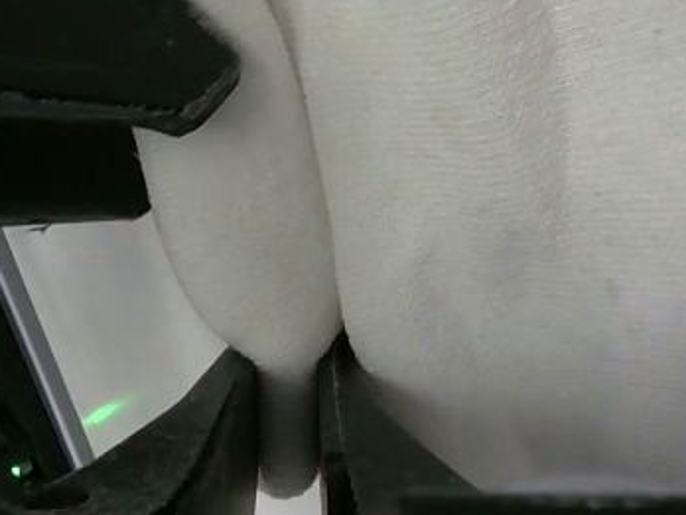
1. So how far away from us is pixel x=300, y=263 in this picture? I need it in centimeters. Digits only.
13.1
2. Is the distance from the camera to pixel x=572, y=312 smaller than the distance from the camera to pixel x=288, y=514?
Yes.
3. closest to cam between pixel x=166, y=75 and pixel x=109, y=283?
pixel x=166, y=75
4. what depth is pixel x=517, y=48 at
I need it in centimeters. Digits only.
9.8
